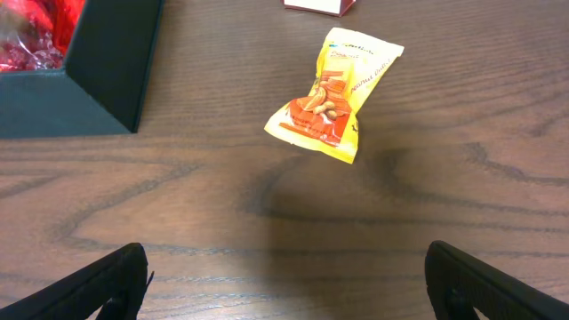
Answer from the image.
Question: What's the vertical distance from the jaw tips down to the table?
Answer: Approx. 0.103 meters

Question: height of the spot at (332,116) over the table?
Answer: Approx. 0.033 meters

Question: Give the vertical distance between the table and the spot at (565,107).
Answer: Approx. 0.000 meters

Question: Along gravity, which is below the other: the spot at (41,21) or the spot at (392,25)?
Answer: The spot at (392,25)

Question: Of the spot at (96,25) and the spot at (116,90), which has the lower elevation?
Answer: The spot at (116,90)

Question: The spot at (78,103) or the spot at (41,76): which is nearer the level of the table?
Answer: The spot at (78,103)

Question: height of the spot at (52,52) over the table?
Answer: Approx. 0.046 meters

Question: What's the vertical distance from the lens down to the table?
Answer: Approx. 0.203 meters

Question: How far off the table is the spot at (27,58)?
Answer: Approx. 0.046 meters

